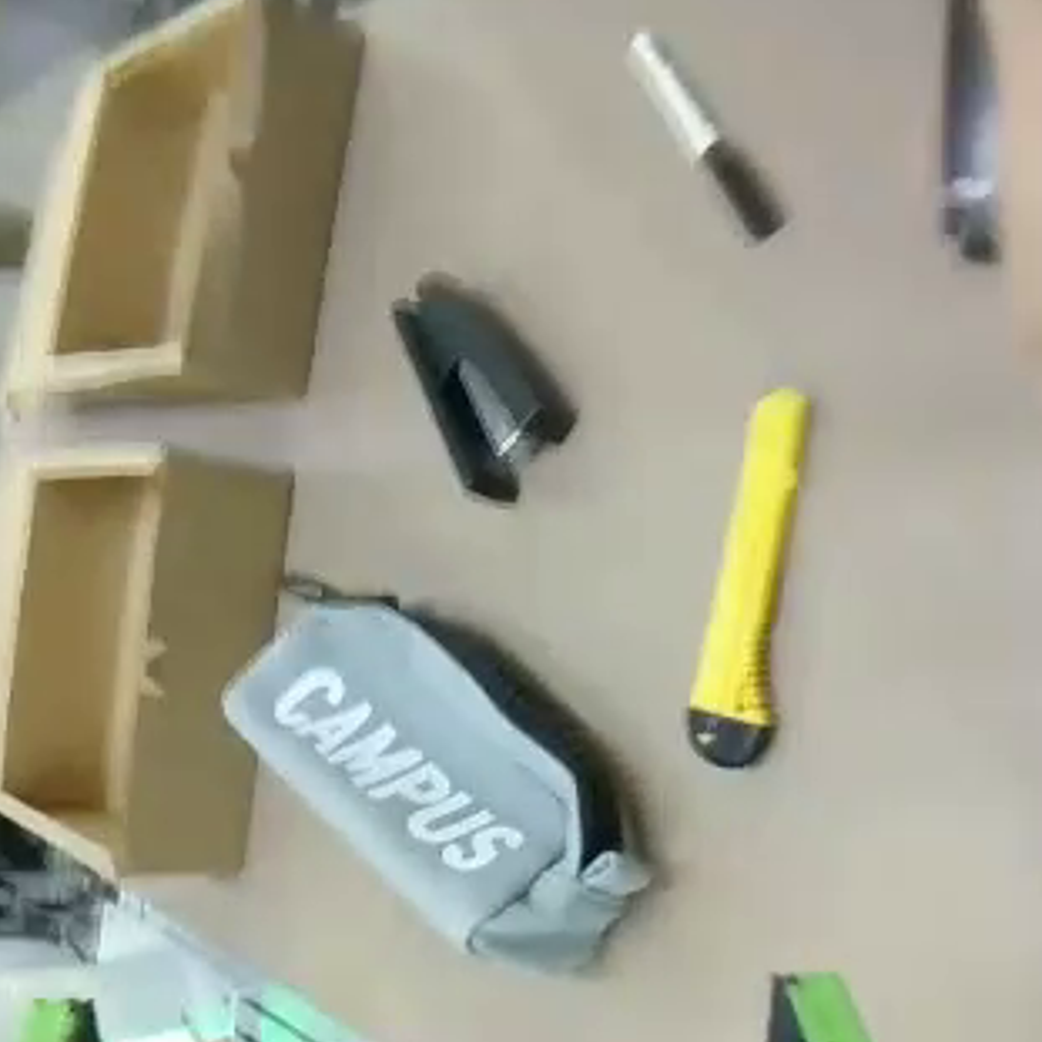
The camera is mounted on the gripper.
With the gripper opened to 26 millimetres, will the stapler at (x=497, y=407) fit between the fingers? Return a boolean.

false

